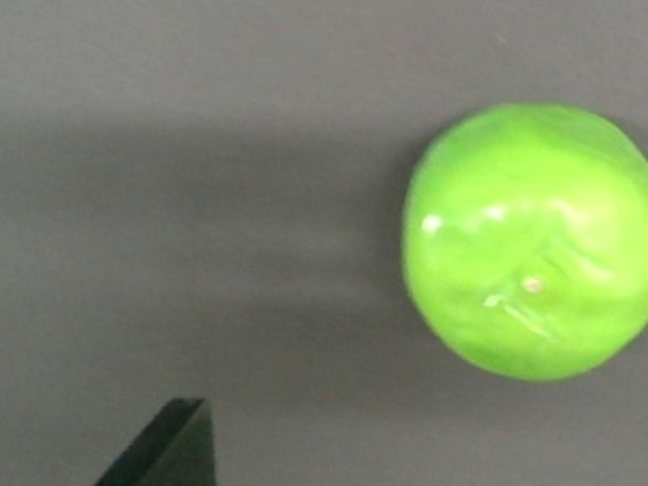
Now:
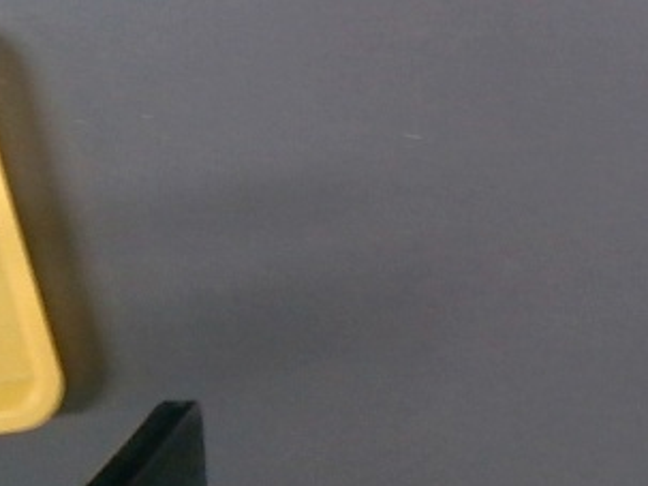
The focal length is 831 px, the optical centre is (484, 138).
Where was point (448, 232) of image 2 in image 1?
[211, 166]
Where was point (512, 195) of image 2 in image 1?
[341, 122]
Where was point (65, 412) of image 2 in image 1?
out of view
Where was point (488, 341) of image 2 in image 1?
[256, 382]
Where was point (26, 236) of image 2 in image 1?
out of view
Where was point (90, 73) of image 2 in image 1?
out of view
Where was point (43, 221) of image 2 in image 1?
out of view
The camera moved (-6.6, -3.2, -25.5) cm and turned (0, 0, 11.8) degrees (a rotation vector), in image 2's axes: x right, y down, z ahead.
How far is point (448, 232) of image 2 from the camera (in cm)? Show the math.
In image 1: (211, 166)
Lens distortion: small
Without the rotation = (211, 166) rotated by (0, 0, -11.8) degrees = (222, 221)
Parallax in x = 222 - 448 = -226 px
Pixels from centre = 222 - 484 = -262 px
Depth = (focal length · move right - pixels from centre · move ahead) / parallax = (831 · (-6.6) - (-262) · (-25.5)) / (-226) = (-5484.6 - 6681) / (-226) = -12165.6 / (-226) = 53.8 cm
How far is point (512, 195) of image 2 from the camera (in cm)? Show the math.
In image 1: (341, 122)
Lens distortion: small
Without the rotation = (341, 122) rotated by (0, 0, -11.8) degrees = (341, 152)
Parallax in x = 341 - 512 = -171 px
Pixels from centre = 341 - 484 = -143 px
Depth = (focal length · move right - pixels from centre · move ahead) / parallax = (831 · (-6.6) - (-143) · (-25.5)) / (-171) = (-5484.6 - 3646.5) / (-171) = -9131.1 / (-171) = 53.4 cm
